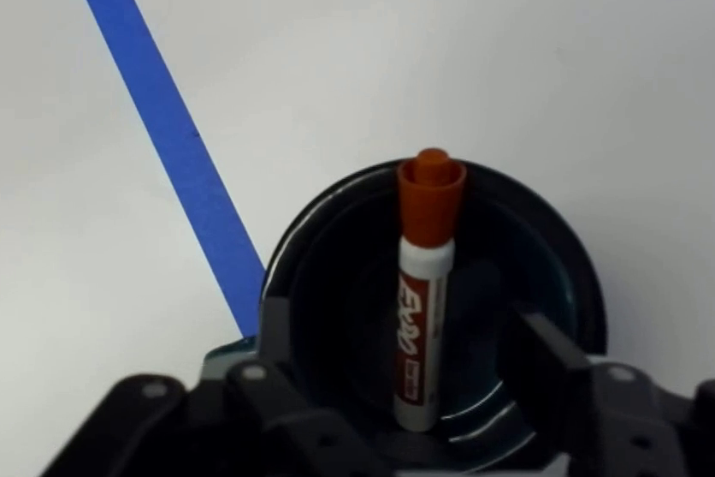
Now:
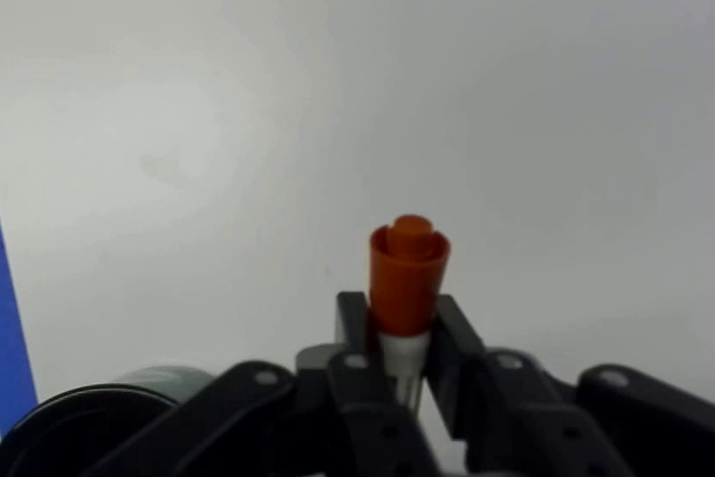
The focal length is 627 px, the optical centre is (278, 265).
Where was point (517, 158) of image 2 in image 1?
out of view
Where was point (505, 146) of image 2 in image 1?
out of view
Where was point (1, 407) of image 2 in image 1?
[233, 300]
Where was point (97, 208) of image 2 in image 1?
[285, 69]
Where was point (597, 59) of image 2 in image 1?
out of view
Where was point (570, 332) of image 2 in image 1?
out of view
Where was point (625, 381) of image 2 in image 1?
on the gripper
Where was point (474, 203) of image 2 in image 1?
out of view
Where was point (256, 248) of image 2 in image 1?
[469, 55]
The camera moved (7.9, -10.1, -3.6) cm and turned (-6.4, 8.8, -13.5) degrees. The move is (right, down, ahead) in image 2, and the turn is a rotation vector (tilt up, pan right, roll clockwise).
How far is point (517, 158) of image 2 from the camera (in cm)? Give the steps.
Match in image 1: out of view, so can't triangulate
Depth by eye ≈ 31.7 cm
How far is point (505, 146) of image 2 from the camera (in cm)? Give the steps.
Match in image 1: out of view, so can't triangulate
Depth by eye ≈ 31.8 cm
